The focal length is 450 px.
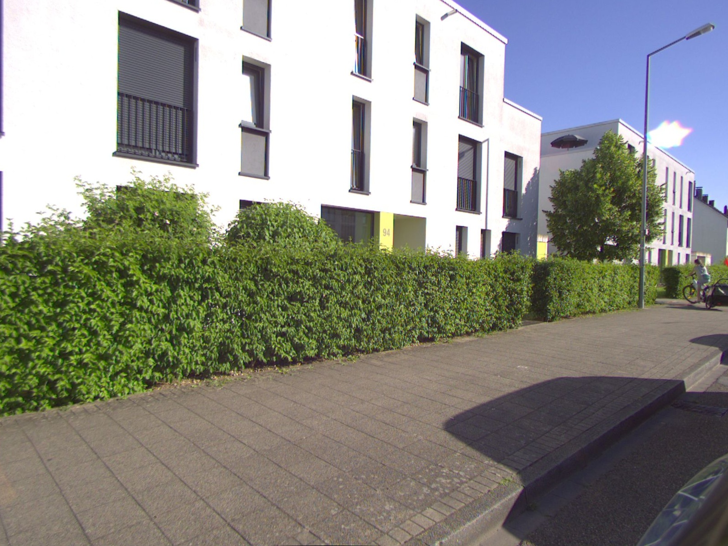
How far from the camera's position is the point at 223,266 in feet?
16.2

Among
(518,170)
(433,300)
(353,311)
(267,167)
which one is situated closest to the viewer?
(353,311)

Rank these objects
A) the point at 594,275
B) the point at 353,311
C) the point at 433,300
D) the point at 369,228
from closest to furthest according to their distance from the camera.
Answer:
the point at 353,311 → the point at 433,300 → the point at 369,228 → the point at 594,275

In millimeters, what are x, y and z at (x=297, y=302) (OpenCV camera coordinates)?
(-860, 361, 5763)

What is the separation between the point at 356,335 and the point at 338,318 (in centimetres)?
55

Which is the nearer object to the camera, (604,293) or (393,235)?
(393,235)

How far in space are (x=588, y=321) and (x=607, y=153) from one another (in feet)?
32.4

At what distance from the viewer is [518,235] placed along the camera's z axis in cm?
1795

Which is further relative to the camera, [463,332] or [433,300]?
[463,332]

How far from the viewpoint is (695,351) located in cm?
818

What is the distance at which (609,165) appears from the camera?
17.7 metres

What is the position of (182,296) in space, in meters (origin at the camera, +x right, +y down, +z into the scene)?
(-1.91, 0.23, 4.61)

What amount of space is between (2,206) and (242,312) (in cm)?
433

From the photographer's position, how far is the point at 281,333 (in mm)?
5761

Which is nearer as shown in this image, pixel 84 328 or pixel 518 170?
pixel 84 328

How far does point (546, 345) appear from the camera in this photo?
7.84 metres

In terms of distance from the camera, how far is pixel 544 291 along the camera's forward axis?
11.4 m

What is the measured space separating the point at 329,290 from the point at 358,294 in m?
0.47

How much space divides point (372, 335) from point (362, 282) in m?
0.84

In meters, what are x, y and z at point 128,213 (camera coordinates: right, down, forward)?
(-2.85, -0.70, 5.27)

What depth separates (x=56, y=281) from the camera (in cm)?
384

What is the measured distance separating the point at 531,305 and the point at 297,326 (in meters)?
7.79

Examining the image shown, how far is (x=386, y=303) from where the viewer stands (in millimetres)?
6819
